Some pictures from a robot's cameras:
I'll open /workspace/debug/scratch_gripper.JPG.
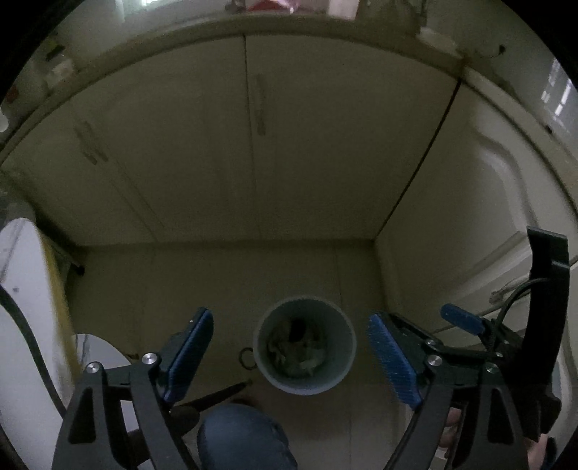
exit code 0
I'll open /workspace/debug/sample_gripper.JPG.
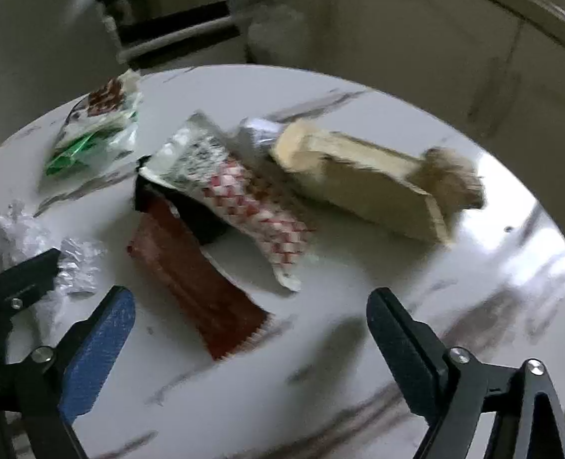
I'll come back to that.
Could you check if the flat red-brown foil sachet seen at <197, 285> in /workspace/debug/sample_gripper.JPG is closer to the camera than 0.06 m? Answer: No
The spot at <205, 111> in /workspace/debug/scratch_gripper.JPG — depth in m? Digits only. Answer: 0.383
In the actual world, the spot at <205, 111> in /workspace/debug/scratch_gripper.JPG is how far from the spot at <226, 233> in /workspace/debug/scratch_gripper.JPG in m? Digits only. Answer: 0.462
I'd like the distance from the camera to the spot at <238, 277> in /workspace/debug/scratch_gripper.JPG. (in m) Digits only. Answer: 0.809
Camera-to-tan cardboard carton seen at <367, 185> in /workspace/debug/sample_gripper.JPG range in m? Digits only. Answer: 0.130
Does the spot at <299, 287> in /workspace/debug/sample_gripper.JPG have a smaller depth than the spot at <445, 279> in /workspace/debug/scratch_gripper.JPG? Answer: Yes
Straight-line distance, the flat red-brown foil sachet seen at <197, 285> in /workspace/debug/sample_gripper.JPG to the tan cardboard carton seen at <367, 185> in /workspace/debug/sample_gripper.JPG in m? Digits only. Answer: 0.083
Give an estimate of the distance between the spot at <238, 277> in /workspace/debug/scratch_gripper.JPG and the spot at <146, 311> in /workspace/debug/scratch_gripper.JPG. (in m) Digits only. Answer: 0.393
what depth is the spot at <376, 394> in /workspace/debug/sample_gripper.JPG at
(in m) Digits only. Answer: 0.106
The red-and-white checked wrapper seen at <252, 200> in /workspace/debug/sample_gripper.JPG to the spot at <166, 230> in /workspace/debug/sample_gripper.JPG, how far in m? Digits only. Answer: 0.038
